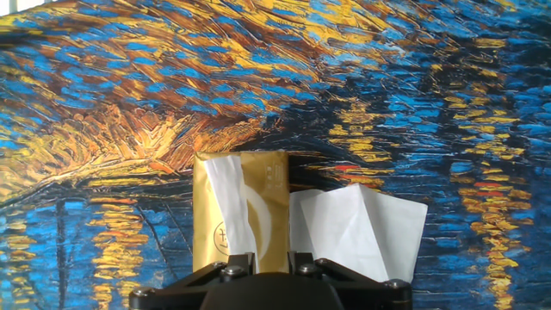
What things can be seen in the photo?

A gold and white packet, a folded white paper-like item, a black gripper and a painted-looking surface are in view.

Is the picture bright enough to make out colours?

Yes, the lighting is bright enough for the colours to be seen clearly.

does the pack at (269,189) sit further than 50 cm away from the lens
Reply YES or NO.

NO

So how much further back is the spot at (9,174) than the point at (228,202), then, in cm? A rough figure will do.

around 12 cm

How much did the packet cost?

The photo can't tell us what the packet cost.

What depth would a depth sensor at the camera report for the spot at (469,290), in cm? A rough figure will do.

around 39 cm

